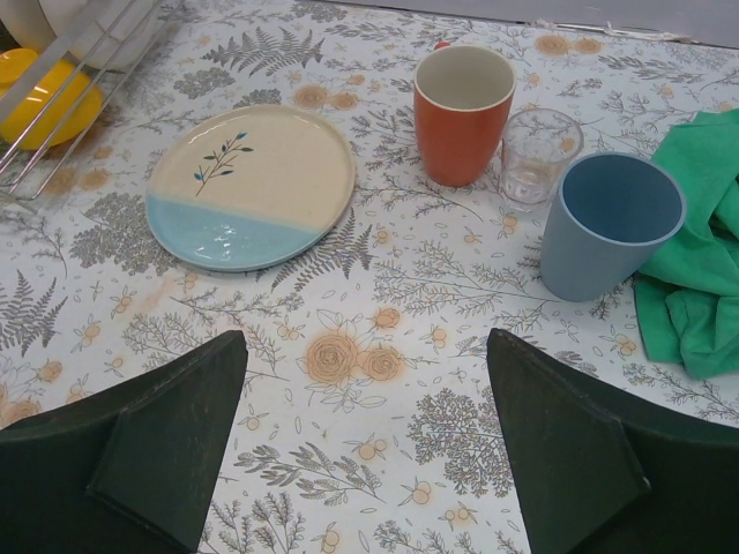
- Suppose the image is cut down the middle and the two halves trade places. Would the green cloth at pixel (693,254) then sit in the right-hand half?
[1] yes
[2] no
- [2]
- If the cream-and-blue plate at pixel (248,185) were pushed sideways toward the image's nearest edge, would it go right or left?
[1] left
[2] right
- [1]
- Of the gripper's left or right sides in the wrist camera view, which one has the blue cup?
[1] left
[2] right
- [2]
